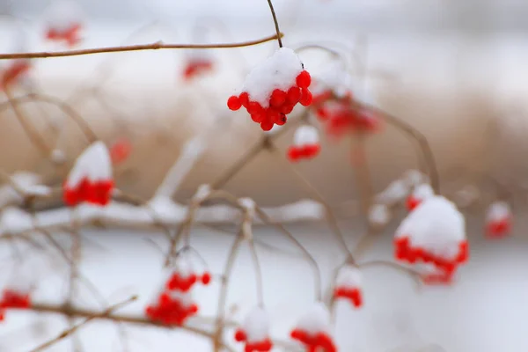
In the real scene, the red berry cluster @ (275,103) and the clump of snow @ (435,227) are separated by 183 mm, point to point.
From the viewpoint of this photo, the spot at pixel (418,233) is 593 mm away.
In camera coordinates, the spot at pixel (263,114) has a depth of 472 mm.
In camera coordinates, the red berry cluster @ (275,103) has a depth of 466 mm.
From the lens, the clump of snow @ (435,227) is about 586 mm away.
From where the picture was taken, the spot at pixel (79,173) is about 610 mm away.
